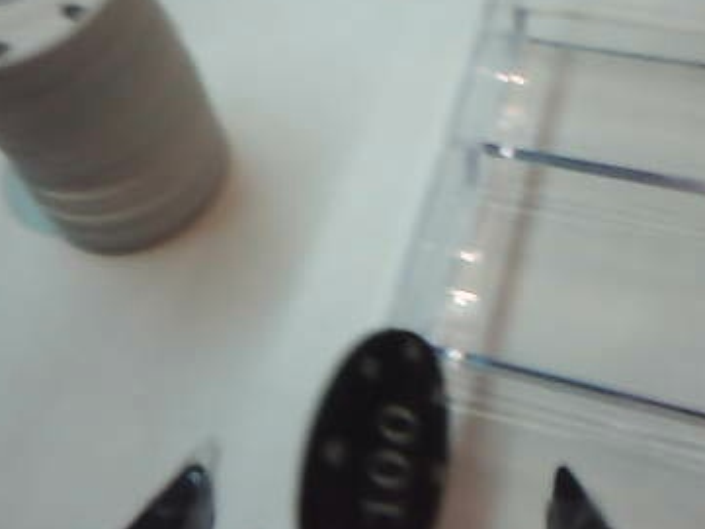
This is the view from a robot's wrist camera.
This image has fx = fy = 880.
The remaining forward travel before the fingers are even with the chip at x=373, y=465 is 2 cm.
